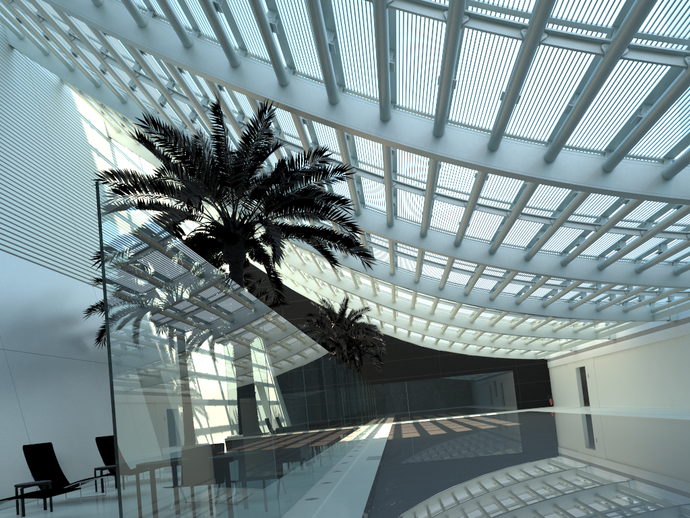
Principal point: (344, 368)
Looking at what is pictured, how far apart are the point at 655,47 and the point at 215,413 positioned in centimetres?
650

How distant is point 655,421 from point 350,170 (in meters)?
11.4

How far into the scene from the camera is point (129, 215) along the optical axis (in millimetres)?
3694

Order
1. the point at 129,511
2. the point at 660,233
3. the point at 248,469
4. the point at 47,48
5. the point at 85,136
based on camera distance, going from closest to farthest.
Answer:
the point at 129,511
the point at 248,469
the point at 660,233
the point at 47,48
the point at 85,136

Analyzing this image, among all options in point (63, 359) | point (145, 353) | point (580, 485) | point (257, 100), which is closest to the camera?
point (145, 353)

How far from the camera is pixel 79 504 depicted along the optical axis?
10488 millimetres

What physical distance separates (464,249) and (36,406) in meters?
11.3

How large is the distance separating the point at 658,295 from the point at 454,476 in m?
12.6

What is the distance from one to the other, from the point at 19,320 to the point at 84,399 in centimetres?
262

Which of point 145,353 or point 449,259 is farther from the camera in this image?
point 449,259

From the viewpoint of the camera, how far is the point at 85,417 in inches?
585

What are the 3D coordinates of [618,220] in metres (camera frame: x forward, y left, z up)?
(11.81, -5.49, 2.96)

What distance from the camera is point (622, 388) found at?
27.2 meters

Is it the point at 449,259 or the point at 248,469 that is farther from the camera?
the point at 449,259

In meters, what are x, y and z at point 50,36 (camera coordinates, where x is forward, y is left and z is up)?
(14.83, 7.42, 8.38)

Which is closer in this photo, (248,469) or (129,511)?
(129,511)

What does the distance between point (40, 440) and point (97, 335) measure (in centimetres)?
495

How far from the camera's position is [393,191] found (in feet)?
47.6

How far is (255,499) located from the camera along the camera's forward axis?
5996 millimetres

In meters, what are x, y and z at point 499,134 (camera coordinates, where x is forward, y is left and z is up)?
(9.33, -2.46, 3.71)

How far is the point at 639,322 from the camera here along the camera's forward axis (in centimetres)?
2252

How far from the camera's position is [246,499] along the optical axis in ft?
18.7

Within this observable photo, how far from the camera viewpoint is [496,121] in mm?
9066
